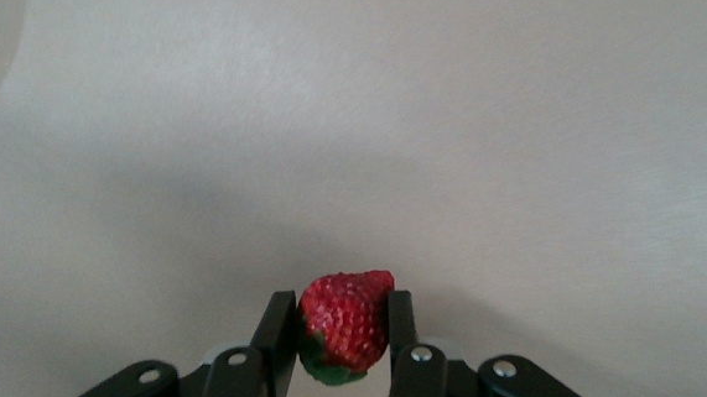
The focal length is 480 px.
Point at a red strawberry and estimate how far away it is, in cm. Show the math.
Position in the image: (343, 322)
Edge pixels: (346, 273), (346, 382)
Apparent size = 382 − 273 = 109 px
Actual size ≈ 3.2 cm
Distance from the camera = focal length × actual size ÷ apparent size = 480 × 3.2 ÷ 109 = 14.1 cm
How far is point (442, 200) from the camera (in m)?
0.218
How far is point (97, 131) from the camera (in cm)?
26.2
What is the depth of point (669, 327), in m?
0.193
